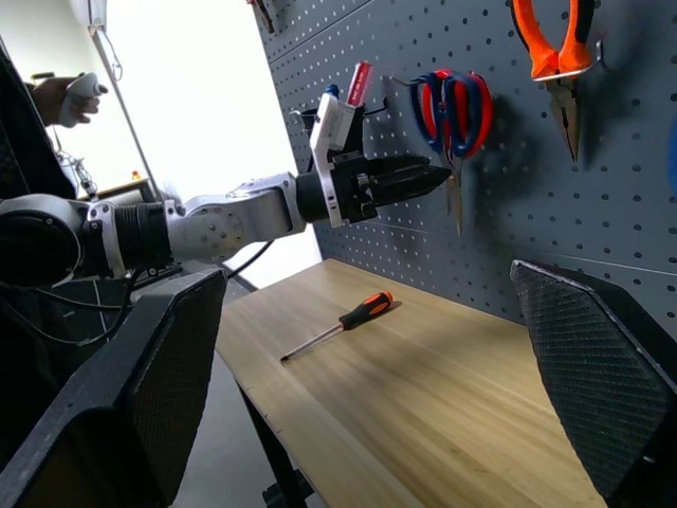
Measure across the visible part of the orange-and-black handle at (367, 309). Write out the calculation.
Physical span ≈ 8.4 cm
Edge pixels: (341, 323), (391, 297)
Apparent span = √((391 - 341)² + (323 - 297)²) = 56 px
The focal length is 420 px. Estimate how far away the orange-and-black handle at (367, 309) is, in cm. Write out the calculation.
Depth = focal length × physical span / apparent span = 420 × 8.4 / 56 = 63.0 cm
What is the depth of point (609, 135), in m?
0.319
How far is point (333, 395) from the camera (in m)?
0.457
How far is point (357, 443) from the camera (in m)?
0.382
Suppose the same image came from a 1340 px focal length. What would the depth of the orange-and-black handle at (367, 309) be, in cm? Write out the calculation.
Depth = focal length × physical span / apparent span = 1340 × 8.4 / 56 = 201.0 cm
